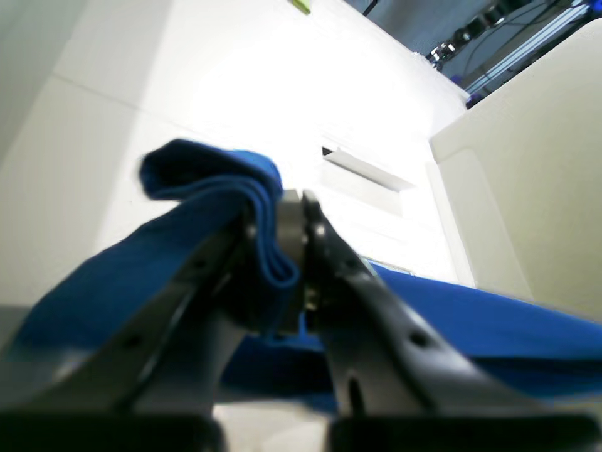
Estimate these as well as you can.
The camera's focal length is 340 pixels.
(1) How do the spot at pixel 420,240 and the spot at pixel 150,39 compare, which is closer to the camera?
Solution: The spot at pixel 150,39
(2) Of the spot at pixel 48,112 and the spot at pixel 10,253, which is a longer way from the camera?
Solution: The spot at pixel 48,112
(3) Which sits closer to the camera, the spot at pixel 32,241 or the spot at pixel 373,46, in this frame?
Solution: The spot at pixel 32,241
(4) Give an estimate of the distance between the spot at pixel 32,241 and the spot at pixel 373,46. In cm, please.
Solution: 100.8 cm
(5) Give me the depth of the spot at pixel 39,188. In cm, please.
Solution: 35.8 cm
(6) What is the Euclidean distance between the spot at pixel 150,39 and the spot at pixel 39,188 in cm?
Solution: 33.8 cm
